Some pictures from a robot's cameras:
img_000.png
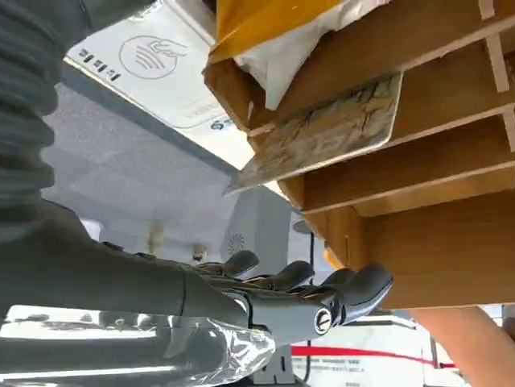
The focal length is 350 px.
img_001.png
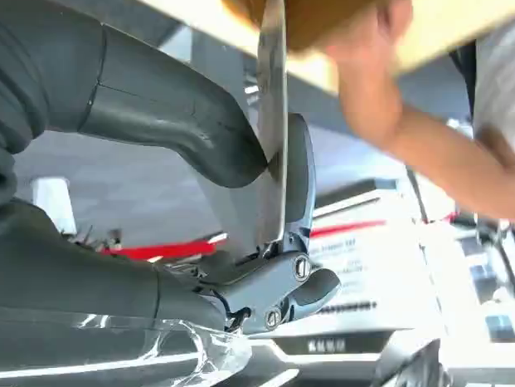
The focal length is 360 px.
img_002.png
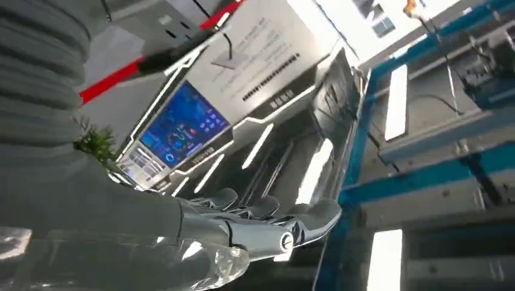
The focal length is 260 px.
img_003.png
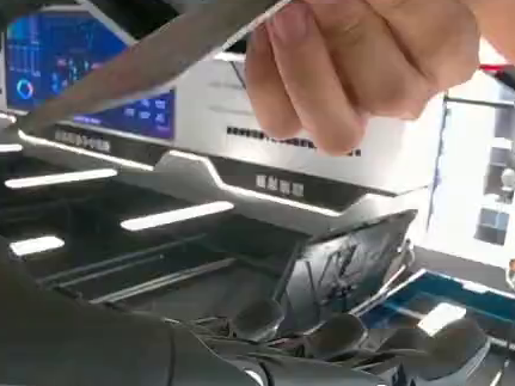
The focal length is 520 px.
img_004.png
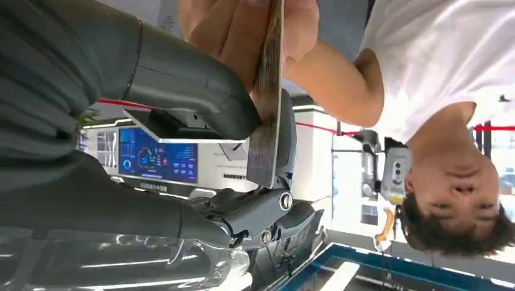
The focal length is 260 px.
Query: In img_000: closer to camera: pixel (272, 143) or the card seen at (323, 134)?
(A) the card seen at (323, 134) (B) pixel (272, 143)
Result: A
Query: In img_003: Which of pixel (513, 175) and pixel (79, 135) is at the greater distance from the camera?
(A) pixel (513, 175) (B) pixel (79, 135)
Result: B
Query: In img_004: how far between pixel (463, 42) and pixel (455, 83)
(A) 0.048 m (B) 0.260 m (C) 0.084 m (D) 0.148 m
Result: C
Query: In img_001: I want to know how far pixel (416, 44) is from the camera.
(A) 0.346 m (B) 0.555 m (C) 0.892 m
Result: B
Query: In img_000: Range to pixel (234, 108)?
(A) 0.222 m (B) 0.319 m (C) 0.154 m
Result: C
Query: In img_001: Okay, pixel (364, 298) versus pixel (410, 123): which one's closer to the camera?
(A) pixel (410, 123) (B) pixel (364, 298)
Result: A
